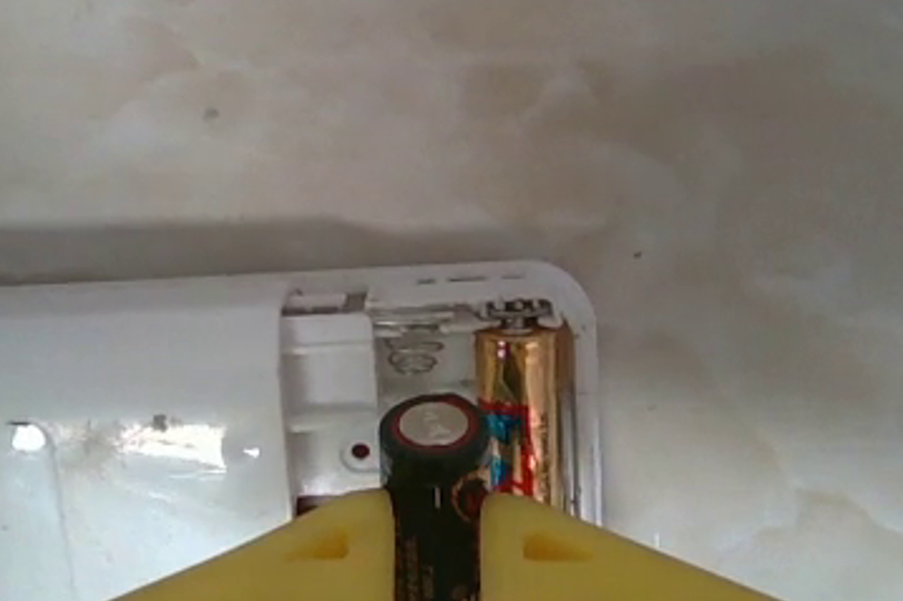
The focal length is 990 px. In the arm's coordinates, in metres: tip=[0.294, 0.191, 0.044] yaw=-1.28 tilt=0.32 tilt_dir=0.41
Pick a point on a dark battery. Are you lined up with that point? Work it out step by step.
Dark battery: pixel (433, 433)
Going straight down, the gripper lands at: (438, 520)
Error right in the image ≈ 0.000 m
Error up in the image ≈ 0.007 m
Image right, in the arm's axes = (cos(yaw), sin(yaw)) = (cos(-1.28), sin(-1.28)) = (0.287, -0.958)
Image up, in the arm's axes = (-sin(yaw), cos(yaw)) = (0.958, 0.287)
Move = error right × image right + error up × image up = 0.000 × (0.287, -0.958) + 0.007 × (0.958, 0.287) = (0.007, 0.002) m
Target = tip + move = (0.294, 0.191) + (0.007, 0.002) = (0.301, 0.193) m
Length of the move = √(0.007² + 0.002²) = 0.007 m
Lined up (within 0.02 m)? 0.007 < 0.02, so yes
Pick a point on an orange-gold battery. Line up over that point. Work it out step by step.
Orange-gold battery: pixel (521, 353)
Going straight down, the gripper lands at: (438, 520)
Error right in the image ≈ 0.010 m
Error up in the image ≈ 0.012 m
Image right, in the arm's axes = (cos(yaw), sin(yaw)) = (cos(-1.28), sin(-1.28)) = (0.287, -0.958)
Image up, in the arm's axes = (-sin(yaw), cos(yaw)) = (0.958, 0.287)
Move = error right × image right + error up × image up = 0.010 × (0.287, -0.958) + 0.012 × (0.958, 0.287) = (0.014, -0.006) m
Target = tip + move = (0.294, 0.191) + (0.014, -0.006) = (0.308, 0.185) m
Length of the move = √(0.014² + (-0.006)²) = 0.015 m
Lined up before the move (within 0.02 m)? 0.015 < 0.02, so yes
